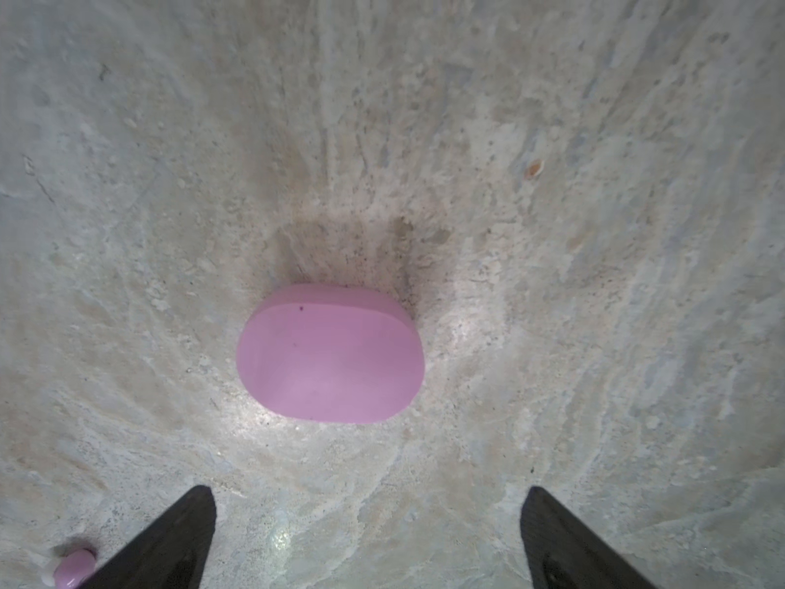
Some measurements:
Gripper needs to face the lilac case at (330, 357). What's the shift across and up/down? I'd say 0.011m left and 0.030m up.
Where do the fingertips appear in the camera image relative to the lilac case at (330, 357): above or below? In the camera image, the fingertips are below the lilac case at (330, 357).
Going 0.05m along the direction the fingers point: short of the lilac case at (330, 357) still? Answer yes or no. No.
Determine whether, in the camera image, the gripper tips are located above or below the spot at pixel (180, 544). The gripper tips appear above the spot at pixel (180, 544) in the camera image.
